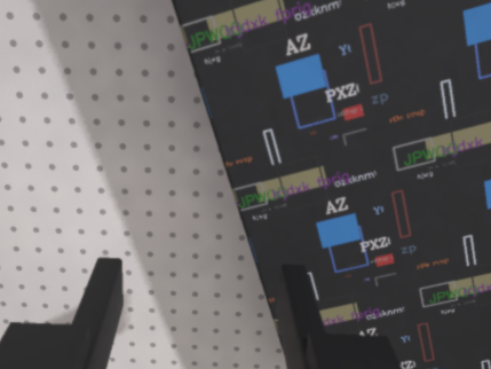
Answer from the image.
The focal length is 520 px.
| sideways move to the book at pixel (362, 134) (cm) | 4.7 right |
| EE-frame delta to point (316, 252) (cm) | 3.7 right, 0.5 up, 1.1 forward |
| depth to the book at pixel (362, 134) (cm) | 15.1 |
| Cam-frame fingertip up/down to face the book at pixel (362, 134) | up |
